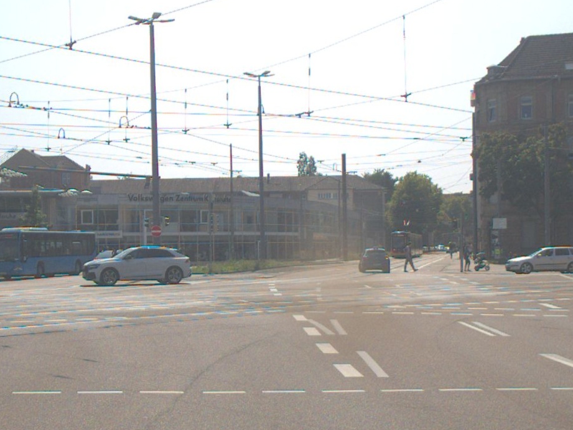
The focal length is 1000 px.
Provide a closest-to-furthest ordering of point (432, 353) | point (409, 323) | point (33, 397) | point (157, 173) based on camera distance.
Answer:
point (33, 397) → point (432, 353) → point (409, 323) → point (157, 173)

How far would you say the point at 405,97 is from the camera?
97.2 feet

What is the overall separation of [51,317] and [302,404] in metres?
13.7

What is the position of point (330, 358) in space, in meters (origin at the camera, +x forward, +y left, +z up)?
(14.99, -0.66, -2.04)

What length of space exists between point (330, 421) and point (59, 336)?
9490 mm

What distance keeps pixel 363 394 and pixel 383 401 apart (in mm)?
536

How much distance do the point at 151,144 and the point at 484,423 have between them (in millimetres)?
47581

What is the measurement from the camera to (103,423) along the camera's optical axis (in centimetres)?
900

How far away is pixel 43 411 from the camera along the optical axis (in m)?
9.66

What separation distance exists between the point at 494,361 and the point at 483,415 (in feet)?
16.1

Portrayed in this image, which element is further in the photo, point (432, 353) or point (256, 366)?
point (432, 353)

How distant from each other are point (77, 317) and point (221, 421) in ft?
46.3

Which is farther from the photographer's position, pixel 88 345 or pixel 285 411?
pixel 88 345

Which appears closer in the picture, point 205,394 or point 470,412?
point 470,412

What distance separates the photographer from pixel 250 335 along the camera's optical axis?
1836cm

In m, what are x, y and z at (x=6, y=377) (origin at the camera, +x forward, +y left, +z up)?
(12.21, 3.47, -1.92)

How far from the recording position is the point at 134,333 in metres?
18.6

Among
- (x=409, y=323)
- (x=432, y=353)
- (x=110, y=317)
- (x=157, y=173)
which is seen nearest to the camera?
(x=432, y=353)

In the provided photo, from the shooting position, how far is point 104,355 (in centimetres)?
1491

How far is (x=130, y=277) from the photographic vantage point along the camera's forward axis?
44.7 metres

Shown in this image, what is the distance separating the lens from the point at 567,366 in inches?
559

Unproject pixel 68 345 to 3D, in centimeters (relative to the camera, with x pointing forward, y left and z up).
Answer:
(1612, 355, -203)

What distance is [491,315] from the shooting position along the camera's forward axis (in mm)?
23240
